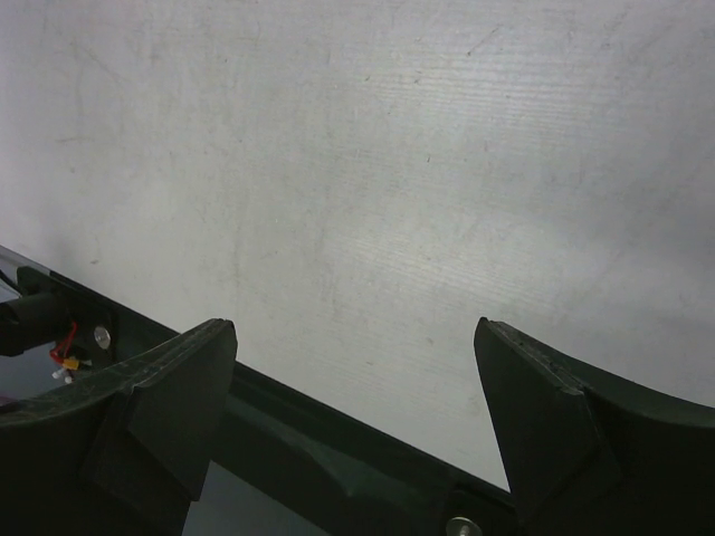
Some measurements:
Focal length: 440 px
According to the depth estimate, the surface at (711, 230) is 232 mm from the camera.
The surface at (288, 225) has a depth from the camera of 364 mm.
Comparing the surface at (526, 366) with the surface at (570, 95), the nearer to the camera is the surface at (526, 366).
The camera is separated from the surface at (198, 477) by 115 mm.
